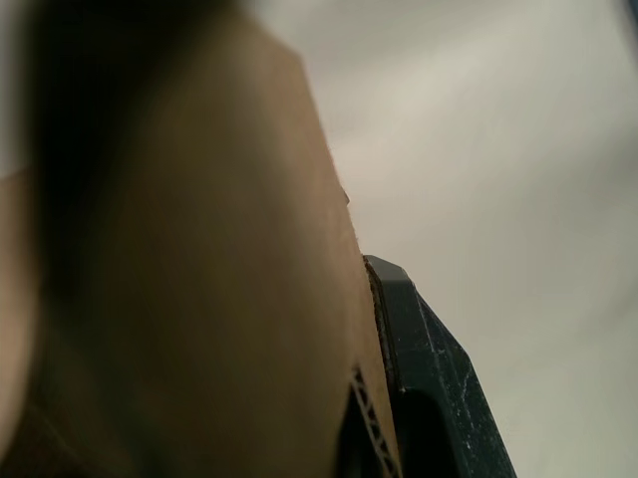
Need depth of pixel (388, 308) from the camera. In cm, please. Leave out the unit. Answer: 7
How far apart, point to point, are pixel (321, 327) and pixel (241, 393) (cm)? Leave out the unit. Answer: 3
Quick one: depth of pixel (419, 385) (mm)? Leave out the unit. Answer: 60
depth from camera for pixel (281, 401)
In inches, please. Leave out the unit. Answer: 3
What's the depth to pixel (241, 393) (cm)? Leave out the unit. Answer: 10
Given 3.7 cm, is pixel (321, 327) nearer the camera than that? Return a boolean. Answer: false
